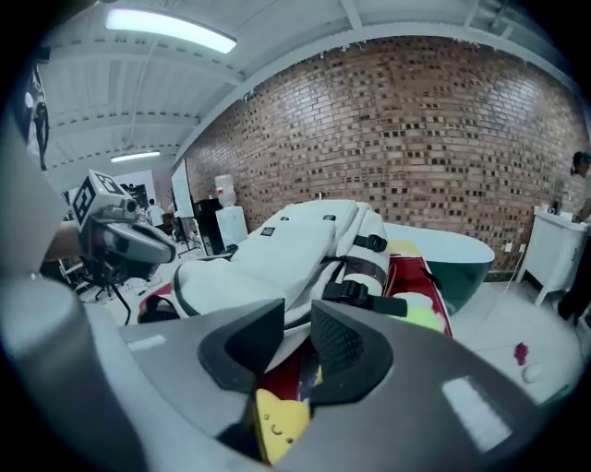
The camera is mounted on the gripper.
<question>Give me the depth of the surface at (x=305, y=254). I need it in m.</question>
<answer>0.226</answer>
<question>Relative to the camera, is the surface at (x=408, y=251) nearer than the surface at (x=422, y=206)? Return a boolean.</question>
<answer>true</answer>
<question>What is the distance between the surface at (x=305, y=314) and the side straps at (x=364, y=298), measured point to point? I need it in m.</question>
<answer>0.072</answer>
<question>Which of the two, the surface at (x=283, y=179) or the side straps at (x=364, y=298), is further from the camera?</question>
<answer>surface at (x=283, y=179)</answer>
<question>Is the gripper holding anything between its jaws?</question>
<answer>No, the jaws are open with a gap between them, and nothing appears to be gripped.</answer>
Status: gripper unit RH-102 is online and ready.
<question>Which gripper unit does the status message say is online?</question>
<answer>The status message says unit RH-102 is online.</answer>
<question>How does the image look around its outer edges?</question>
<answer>Dark and curved, with fisheye distortion.</answer>
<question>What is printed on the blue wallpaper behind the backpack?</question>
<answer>There is no blue wallpaper there; the wall behind the backpack is brown brick.</answer>
